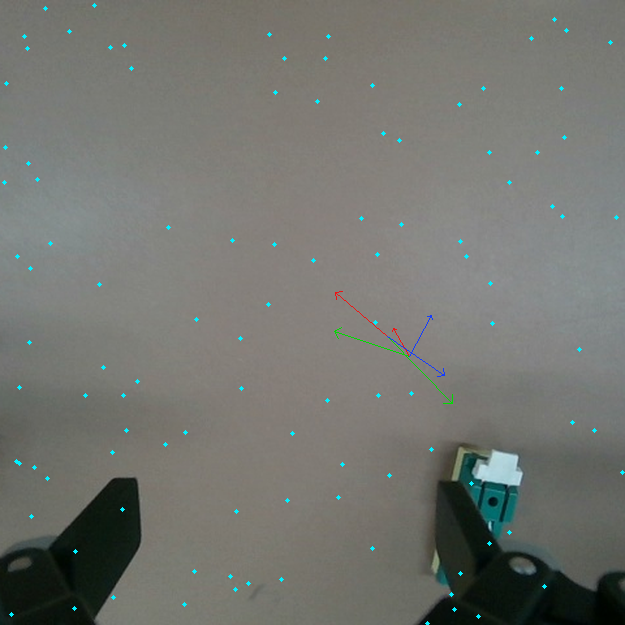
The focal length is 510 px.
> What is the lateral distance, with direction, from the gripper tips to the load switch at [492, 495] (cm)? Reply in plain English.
Should be 15.8 cm to the right.
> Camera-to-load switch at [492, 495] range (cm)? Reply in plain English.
About 42.8 cm from the camera.
